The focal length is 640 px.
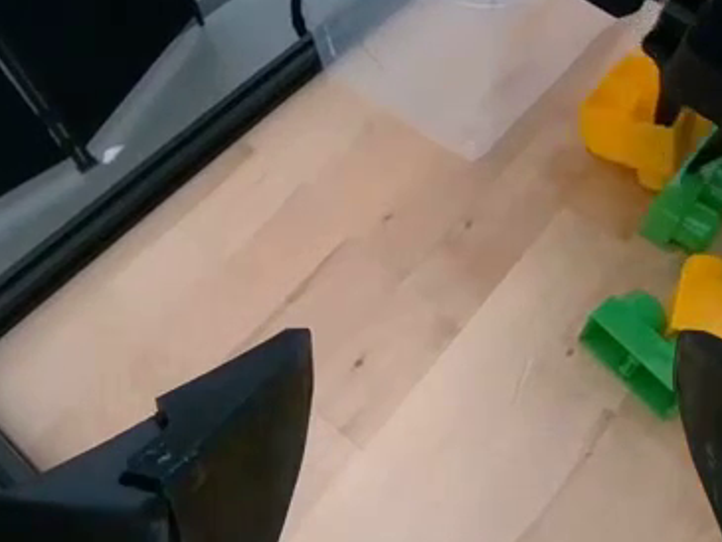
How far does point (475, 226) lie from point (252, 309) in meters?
0.15

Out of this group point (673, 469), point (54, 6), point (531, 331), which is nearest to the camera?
point (673, 469)

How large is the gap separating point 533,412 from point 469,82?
18.6cm

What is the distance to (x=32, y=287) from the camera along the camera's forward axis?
39.8 cm

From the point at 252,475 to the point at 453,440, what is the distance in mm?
264

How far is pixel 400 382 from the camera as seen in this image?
13.85 inches

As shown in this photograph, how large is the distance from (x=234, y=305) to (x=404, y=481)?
0.14m

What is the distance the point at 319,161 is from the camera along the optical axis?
0.44 metres

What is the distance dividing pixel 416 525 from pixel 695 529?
13.5 cm

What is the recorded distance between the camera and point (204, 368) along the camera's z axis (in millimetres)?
370

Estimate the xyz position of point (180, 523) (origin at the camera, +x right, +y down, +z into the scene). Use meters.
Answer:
(-0.018, 0.025, 0.066)

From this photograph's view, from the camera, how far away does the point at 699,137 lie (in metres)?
0.36

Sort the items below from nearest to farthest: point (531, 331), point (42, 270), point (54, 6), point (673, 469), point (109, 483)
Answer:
1. point (109, 483)
2. point (673, 469)
3. point (531, 331)
4. point (42, 270)
5. point (54, 6)

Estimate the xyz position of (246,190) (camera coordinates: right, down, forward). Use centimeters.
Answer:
(-7.5, -5.3, 43.1)

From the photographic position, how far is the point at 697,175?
363 mm

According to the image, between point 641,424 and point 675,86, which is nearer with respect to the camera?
point 675,86

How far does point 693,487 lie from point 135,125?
1.63m

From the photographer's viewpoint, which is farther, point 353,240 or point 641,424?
point 353,240

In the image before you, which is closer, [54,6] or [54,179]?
[54,6]

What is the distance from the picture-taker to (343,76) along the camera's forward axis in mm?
459

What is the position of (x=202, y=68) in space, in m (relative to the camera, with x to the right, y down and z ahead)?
(-0.425, -0.550, 1.765)

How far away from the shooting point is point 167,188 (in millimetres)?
435

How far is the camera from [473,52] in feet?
1.10
